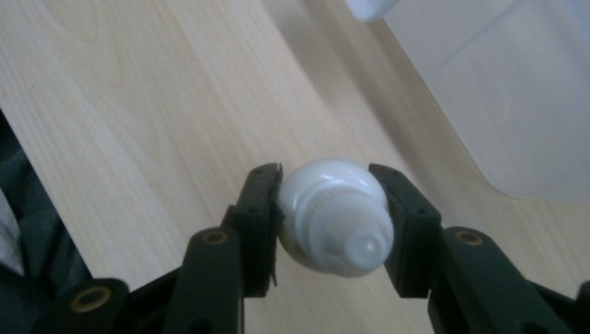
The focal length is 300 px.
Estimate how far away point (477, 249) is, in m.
0.064
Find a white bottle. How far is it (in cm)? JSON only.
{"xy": [337, 228], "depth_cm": 6.9}
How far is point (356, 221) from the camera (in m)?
0.068
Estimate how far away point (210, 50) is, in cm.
17.1
